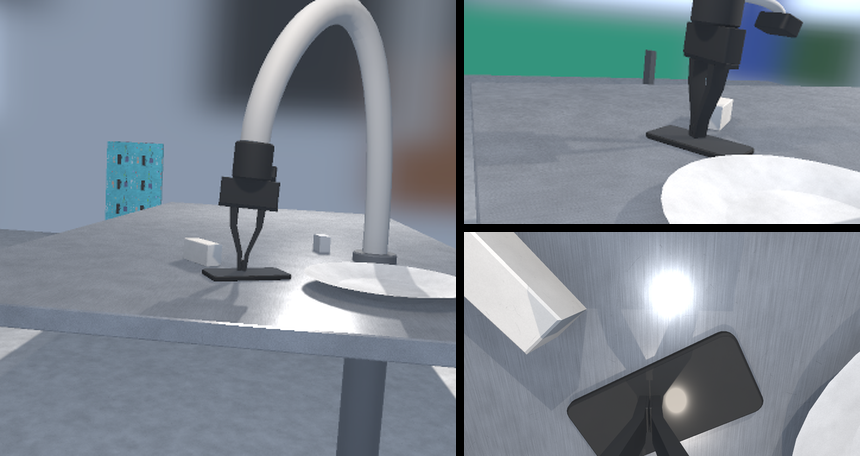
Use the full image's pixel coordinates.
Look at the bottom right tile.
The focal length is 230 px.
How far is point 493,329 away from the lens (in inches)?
6.65

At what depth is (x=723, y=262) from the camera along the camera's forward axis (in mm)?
149

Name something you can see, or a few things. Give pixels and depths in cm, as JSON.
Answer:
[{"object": "block", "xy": [516, 289], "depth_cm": 11.9}, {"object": "phone", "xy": [684, 388], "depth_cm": 16.8}]

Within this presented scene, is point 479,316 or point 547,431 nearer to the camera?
point 479,316

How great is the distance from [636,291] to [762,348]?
98mm

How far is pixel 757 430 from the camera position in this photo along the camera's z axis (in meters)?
0.19

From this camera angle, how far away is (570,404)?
0.18 meters

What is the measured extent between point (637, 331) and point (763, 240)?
0.330 ft

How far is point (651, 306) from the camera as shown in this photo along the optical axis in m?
0.16

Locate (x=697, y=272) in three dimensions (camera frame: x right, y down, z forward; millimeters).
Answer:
(23, -47, 151)

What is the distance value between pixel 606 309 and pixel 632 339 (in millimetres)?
28

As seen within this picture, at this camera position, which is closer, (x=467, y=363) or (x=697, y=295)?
(x=697, y=295)

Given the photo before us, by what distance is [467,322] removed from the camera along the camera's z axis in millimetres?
168

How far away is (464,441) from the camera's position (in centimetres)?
20.2

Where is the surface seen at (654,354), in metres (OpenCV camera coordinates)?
(-0.006, 0.008, 0.170)

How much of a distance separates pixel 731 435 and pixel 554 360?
15.3 centimetres

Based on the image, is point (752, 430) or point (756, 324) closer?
point (756, 324)

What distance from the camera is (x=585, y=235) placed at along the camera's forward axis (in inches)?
5.79
